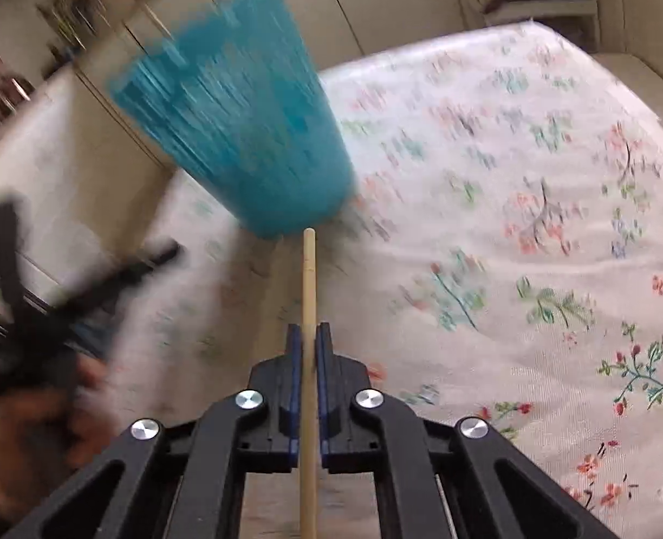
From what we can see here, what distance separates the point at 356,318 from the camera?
0.590 feet

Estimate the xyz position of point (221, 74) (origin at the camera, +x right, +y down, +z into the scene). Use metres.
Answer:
(-0.052, -0.093, 0.133)

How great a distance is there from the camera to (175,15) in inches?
32.18

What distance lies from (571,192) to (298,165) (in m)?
0.172

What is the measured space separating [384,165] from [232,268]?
0.139m

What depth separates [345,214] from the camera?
0.229 metres

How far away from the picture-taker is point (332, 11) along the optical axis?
32.29 inches

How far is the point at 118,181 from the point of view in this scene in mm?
1227

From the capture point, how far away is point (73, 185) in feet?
3.306

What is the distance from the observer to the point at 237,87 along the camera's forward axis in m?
0.142

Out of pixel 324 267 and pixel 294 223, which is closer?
pixel 324 267

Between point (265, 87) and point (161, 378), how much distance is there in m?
0.202

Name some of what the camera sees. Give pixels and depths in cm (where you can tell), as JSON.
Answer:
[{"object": "pale wooden chopstick", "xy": [309, 292]}, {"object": "floral-clothed bench", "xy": [553, 237], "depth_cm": 15.2}]

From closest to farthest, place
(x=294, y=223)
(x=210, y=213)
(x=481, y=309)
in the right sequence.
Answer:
(x=481, y=309) → (x=294, y=223) → (x=210, y=213)

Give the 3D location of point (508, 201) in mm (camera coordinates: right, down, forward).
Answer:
(107, -39, 177)

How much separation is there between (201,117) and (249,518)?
0.207 meters

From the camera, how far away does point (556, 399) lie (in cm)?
11.1

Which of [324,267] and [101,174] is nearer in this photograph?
[324,267]
